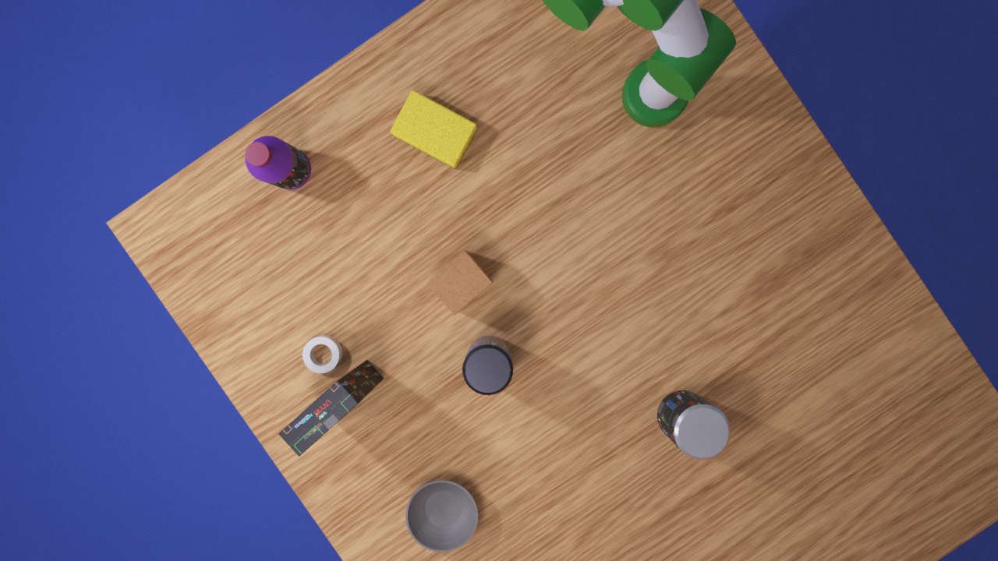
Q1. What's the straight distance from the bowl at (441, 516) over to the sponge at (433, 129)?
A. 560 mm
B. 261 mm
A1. A.

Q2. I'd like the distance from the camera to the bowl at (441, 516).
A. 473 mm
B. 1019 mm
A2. B.

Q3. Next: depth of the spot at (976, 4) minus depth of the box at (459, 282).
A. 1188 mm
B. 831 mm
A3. B.

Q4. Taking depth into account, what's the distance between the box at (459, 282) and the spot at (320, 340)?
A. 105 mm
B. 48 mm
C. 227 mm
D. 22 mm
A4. C.

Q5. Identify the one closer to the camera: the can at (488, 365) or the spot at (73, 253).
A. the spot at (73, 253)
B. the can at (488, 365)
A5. B.

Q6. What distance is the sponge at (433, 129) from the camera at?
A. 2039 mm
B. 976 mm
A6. B.

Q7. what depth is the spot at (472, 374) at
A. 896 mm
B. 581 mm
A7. A.

